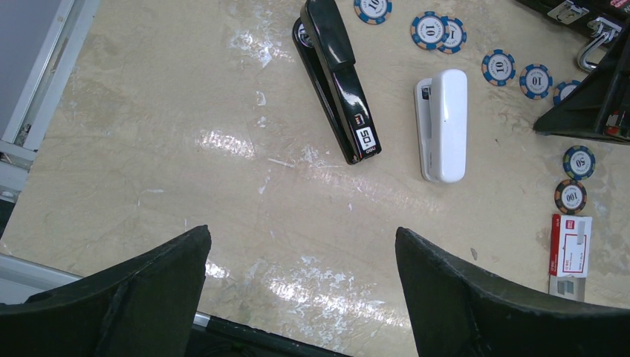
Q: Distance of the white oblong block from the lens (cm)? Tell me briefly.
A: Somewhere near 28.9 cm.
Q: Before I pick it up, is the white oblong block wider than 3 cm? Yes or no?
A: yes
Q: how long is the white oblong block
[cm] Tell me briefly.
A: Probably 9.9 cm.
